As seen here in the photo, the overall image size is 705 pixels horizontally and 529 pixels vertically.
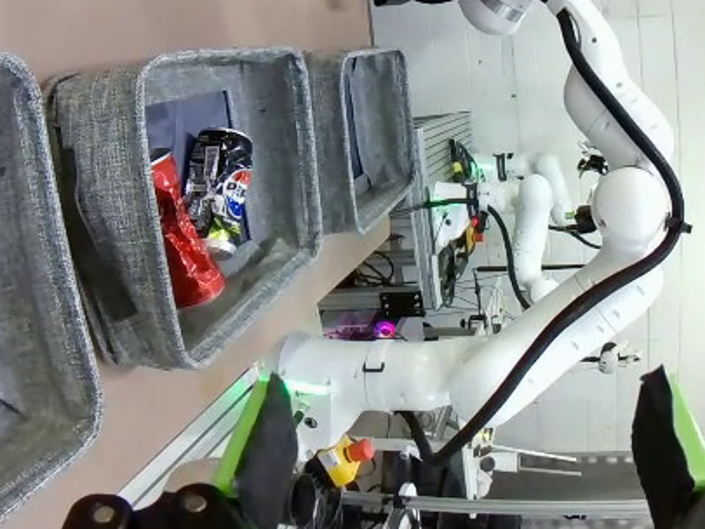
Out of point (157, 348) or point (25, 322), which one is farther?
point (157, 348)

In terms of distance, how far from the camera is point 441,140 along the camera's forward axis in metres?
2.295

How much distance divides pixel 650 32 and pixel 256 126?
3135mm

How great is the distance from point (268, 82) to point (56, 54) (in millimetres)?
260

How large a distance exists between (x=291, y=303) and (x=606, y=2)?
3.093m

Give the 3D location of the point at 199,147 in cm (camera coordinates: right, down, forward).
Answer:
(-14.0, -10.4, 55.3)

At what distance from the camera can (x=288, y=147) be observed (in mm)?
648

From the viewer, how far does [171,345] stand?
42.2cm

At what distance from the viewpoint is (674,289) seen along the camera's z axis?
3375mm

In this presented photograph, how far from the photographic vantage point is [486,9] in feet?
3.096

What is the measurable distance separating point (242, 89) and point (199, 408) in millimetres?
319

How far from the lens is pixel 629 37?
3.069m

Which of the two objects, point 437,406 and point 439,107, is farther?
point 439,107

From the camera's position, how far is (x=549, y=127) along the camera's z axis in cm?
337.7

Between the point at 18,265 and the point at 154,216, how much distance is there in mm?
93

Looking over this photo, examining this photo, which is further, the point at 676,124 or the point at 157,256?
the point at 676,124

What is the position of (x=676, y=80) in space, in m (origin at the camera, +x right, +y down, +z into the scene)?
(1.762, -1.004, 3.042)

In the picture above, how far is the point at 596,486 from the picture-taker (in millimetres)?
3570

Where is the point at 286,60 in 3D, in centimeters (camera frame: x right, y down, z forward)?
(-6.9, -20.2, 60.5)

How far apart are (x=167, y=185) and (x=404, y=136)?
58.5 centimetres

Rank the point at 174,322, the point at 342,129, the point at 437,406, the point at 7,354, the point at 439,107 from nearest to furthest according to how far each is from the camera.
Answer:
the point at 7,354 → the point at 174,322 → the point at 342,129 → the point at 437,406 → the point at 439,107

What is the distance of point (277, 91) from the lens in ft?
2.070

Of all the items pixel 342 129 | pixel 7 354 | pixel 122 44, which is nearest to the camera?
pixel 7 354
